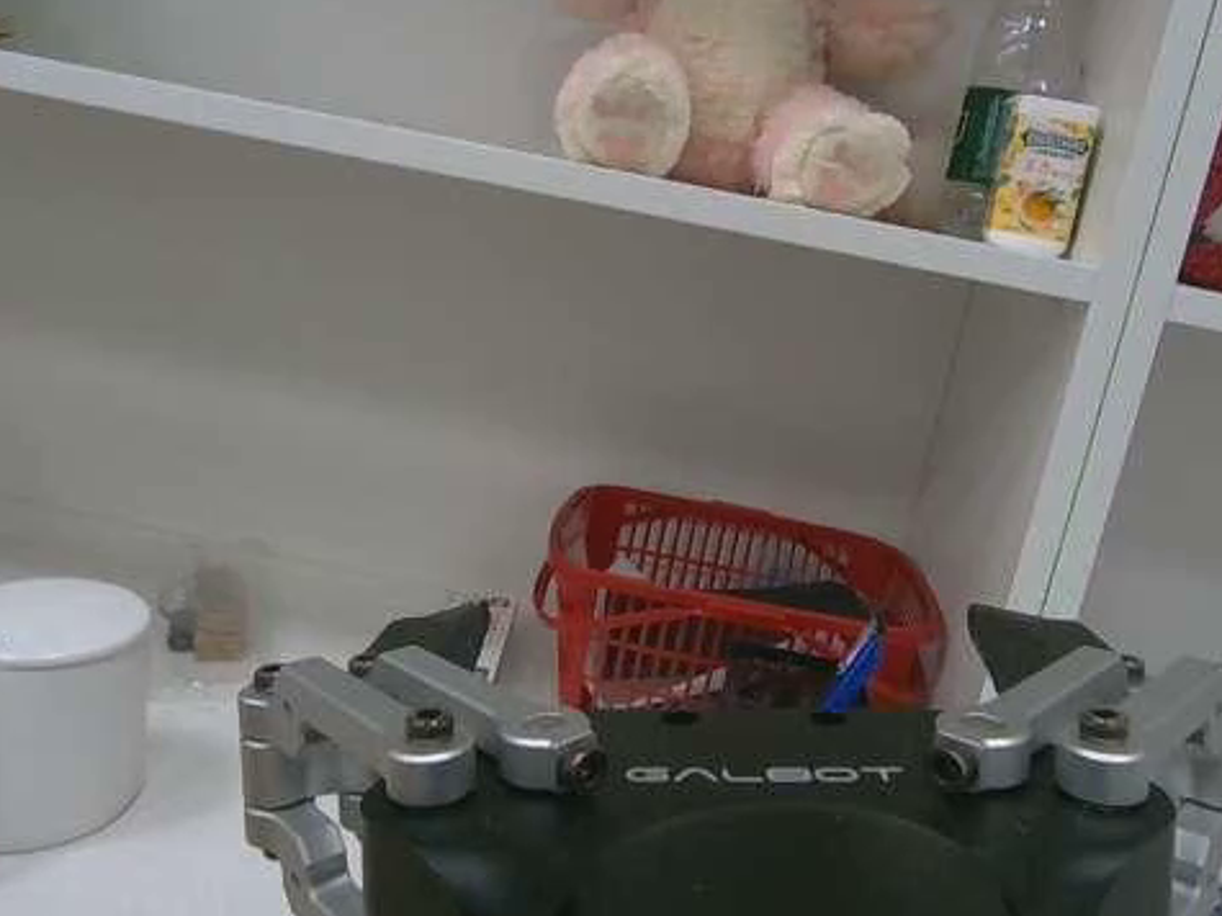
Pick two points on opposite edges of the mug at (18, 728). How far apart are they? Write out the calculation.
Physical span ≈ 12.1 cm
Opposite edges: (18, 582), (18, 850)
Apparent span = 850 - 582 = 268 px
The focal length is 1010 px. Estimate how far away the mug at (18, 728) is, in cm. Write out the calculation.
Distance from the camera = focal length × physical span / apparent span = 1010 × 12.1 / 268 = 45.6 cm
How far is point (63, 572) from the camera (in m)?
0.707
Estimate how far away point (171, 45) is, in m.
0.724
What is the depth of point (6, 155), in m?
0.746
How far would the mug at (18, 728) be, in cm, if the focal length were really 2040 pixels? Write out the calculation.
Distance from the camera = focal length × physical span / apparent span = 2040 × 12.1 / 268 = 92.1 cm
